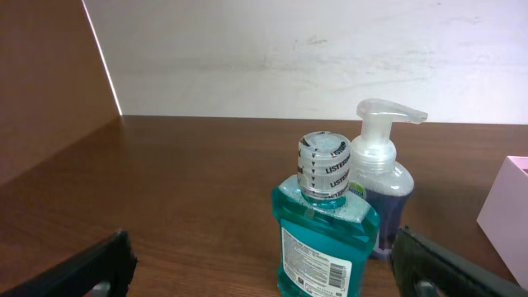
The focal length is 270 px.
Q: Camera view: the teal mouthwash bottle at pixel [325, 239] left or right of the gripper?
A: Right
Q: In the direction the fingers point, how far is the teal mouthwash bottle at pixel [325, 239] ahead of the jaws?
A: ~5.9 cm
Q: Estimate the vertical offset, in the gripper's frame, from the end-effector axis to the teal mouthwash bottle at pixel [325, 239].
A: Down 5.6 cm
